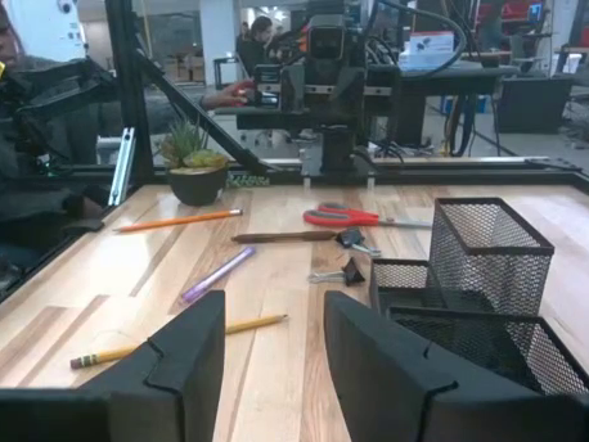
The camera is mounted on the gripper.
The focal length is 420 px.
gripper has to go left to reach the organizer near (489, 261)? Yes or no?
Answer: no
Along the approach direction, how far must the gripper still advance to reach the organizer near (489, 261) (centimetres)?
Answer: About 16 centimetres along the axis.
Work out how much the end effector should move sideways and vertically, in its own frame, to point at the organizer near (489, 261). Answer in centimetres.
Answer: The gripper should go 16 centimetres to the right and 6 centimetres down.
